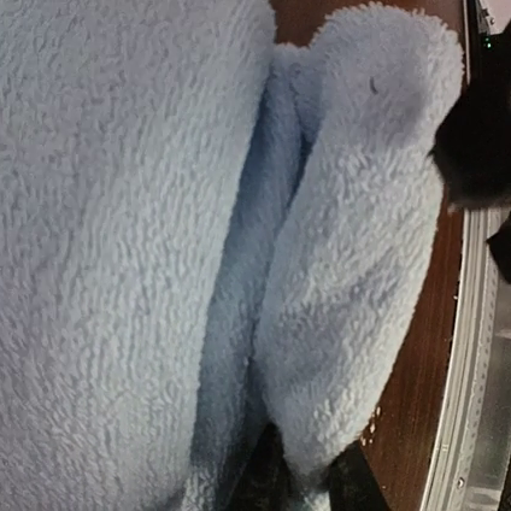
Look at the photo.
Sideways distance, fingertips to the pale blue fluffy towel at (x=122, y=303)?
1.1 in left
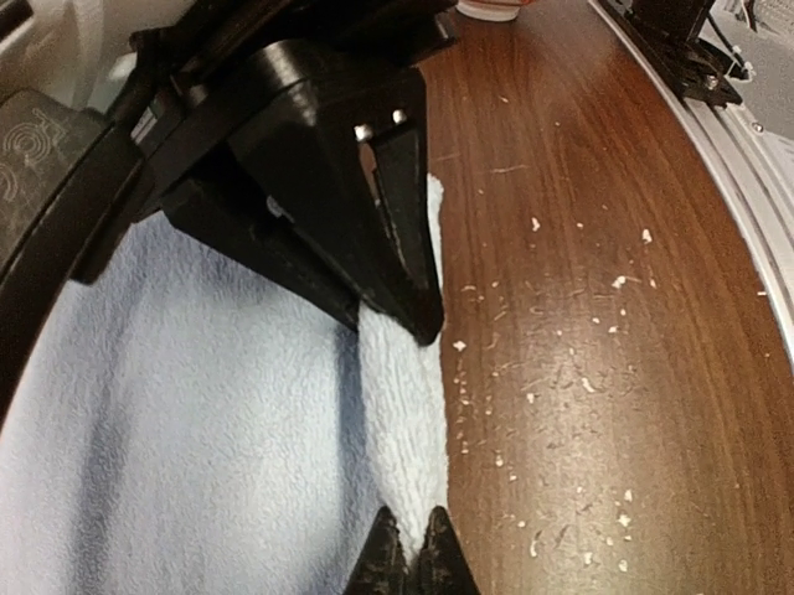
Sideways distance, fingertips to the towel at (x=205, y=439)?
2.5 in left
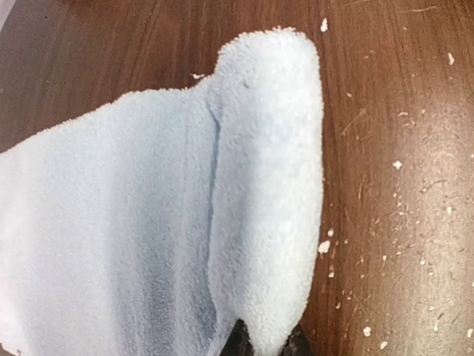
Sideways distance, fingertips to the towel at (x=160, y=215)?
1.9 in left
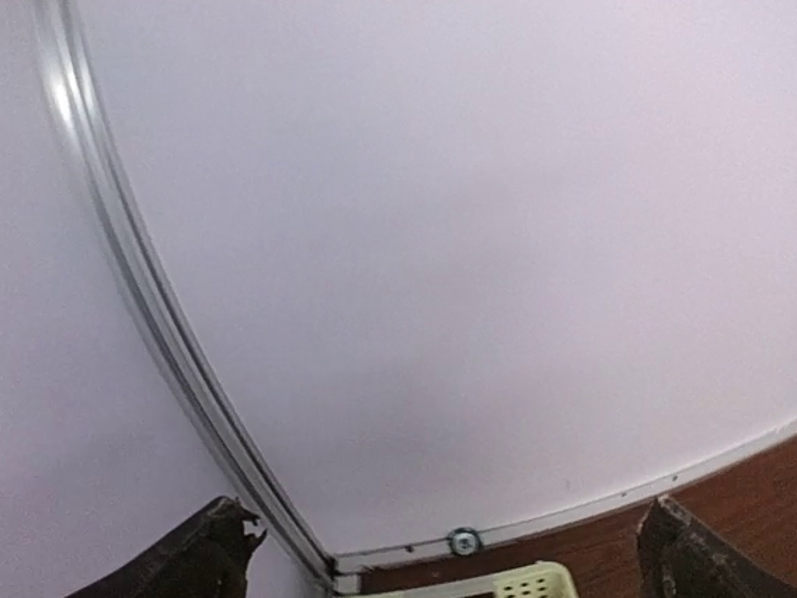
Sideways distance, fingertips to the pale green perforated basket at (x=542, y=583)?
3.6 in right
